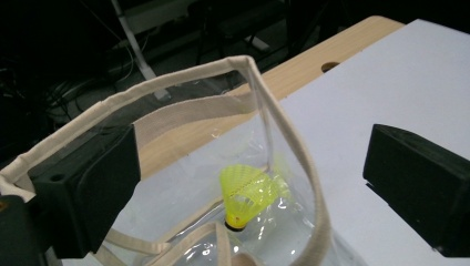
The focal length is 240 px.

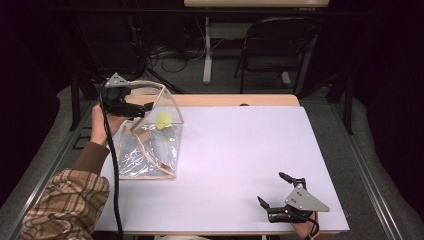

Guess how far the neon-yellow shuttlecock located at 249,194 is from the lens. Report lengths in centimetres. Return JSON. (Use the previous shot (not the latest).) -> {"result_cm": 26}
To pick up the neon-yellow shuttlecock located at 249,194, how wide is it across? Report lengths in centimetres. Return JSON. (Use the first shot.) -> {"result_cm": 6}
